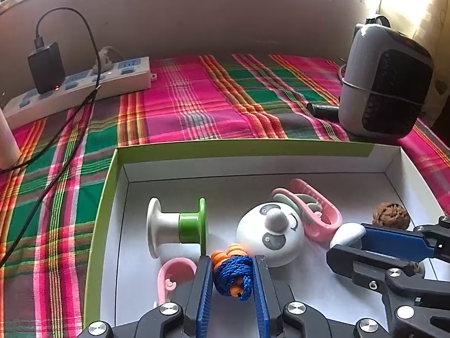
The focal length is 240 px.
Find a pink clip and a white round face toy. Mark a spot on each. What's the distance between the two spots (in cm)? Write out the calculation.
Pink clip: at (320, 228), depth ≈ 14.3 cm
White round face toy: at (271, 232), depth ≈ 13.1 cm
Difference across the image ≈ 3.4 cm
Depth difference = 14.3 - 13.1 = 1.2 cm
Straight-line distance = √(difference across the image² + depth difference²) = √(3.4² + 1.2²) = 3.6 cm
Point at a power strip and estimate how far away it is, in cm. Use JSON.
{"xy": [130, 75], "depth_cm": 25.3}
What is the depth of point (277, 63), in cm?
37.5
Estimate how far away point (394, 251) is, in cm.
12.4
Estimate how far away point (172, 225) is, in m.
0.122
